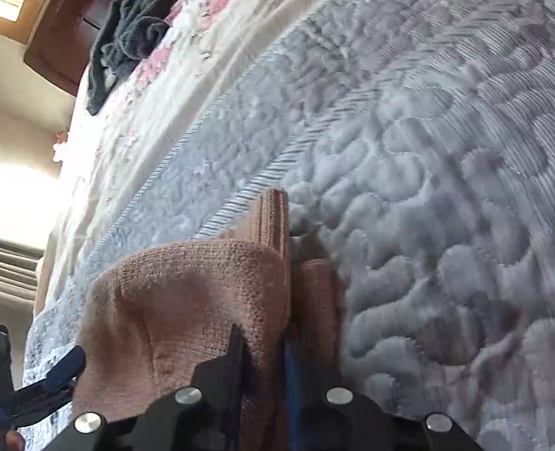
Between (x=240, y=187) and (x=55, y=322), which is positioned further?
(x=55, y=322)

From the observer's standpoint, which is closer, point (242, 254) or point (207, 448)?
point (207, 448)

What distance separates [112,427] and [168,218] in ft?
1.09

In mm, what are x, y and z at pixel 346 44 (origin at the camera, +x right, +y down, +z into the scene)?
(51, -134, 210)

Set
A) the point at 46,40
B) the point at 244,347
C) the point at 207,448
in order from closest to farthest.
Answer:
the point at 207,448
the point at 244,347
the point at 46,40

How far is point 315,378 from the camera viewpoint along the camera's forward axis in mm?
83

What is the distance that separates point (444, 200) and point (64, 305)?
790 millimetres

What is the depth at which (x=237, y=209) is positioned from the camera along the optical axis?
24.6cm

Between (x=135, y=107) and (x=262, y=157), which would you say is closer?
(x=262, y=157)

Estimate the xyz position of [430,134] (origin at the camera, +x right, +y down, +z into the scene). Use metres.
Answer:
(0.068, -0.042, 0.130)

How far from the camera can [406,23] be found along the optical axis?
0.17 m

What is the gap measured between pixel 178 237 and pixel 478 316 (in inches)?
11.60

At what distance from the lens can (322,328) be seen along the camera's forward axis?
5.53 inches

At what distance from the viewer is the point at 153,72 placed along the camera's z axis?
0.68 m

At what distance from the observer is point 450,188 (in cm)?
11.8

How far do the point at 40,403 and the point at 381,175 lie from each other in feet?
1.09

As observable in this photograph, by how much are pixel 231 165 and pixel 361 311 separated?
0.611 feet

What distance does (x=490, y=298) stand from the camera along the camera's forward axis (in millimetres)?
96

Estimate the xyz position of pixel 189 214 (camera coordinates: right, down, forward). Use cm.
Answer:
(-8.9, -1.2, 32.4)

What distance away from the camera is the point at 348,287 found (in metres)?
0.14

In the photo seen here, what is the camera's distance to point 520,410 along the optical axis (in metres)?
0.07

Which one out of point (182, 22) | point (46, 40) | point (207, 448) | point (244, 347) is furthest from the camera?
point (46, 40)

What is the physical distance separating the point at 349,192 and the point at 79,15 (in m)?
1.75
